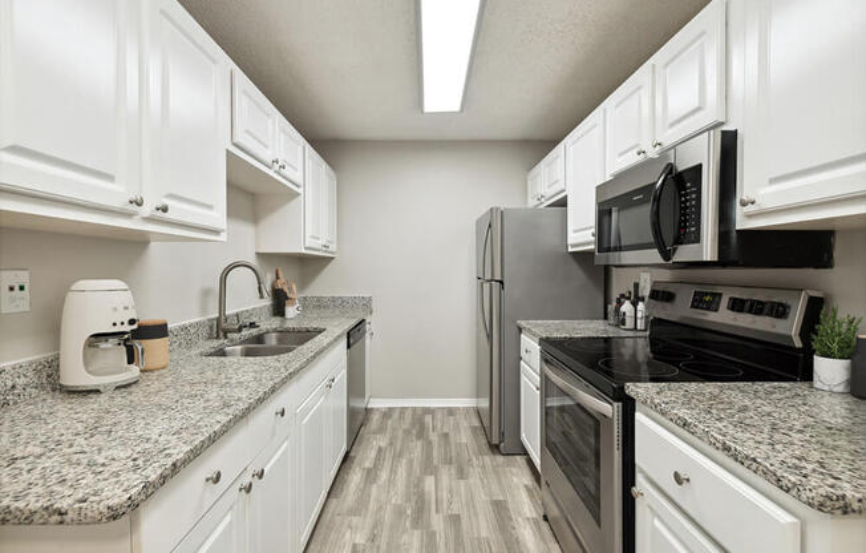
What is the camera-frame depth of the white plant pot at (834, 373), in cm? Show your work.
Edges: (812, 373), (851, 373)
Physical size across the view ≈ 10.7 cm
Size in the image = 851 - 812 = 39 px
Focal length ≈ 400 px
Distance from the camera = focal length * physical size / size in the image = 400 * 10.7 / 39 = 109.7 cm
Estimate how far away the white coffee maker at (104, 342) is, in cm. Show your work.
Edges: (100, 279), (100, 391)
Physical size across the view ≈ 33.1 cm
Size in the image = 391 - 279 = 112 px
Distance from the camera = focal length * physical size / size in the image = 400 * 33.1 / 112 = 118.2 cm
